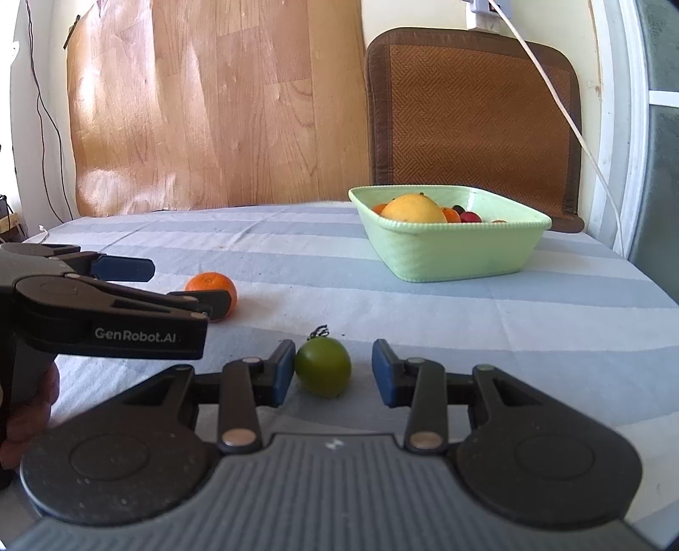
Checking: how far is the spot at pixel [392, 246] from the spot at pixel [261, 223]?
[1] 53.2 centimetres [2] 24.2 centimetres
[2]
Is the spot at pixel [489, 179] further away from the camera than the spot at pixel [171, 137]?
[1] Yes [2] No
[2]
I want the one farther from the camera, the spot at pixel [154, 300] or the spot at pixel [261, 223].
[1] the spot at pixel [154, 300] [2] the spot at pixel [261, 223]
[2]
